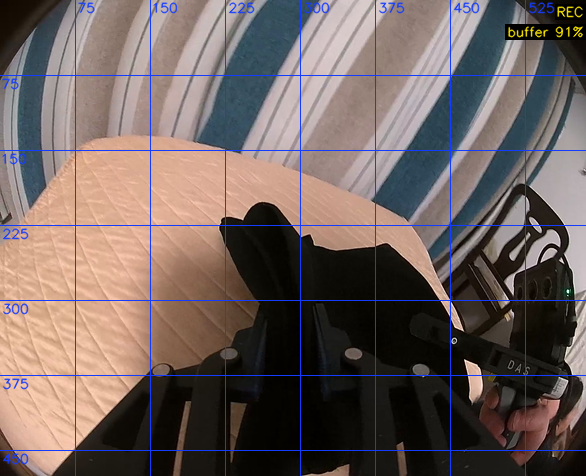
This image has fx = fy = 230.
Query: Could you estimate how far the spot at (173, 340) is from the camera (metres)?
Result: That's 0.151 m.
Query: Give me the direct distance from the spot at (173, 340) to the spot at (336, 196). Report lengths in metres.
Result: Roughly 0.416 m.
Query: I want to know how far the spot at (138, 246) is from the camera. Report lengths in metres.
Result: Somewhere near 0.190 m.
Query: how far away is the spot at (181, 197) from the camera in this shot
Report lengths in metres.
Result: It's roughly 0.264 m from the lens.
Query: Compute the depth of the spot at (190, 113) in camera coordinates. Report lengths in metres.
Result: It's about 0.394 m away.
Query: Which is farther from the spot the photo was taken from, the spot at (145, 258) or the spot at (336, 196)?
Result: The spot at (336, 196) is the farther one.
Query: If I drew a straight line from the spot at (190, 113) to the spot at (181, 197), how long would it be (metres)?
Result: The distance is about 0.278 m.
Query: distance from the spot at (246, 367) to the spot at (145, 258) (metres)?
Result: It comes to 0.171 m.
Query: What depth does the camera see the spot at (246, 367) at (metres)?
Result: 0.073 m or so.
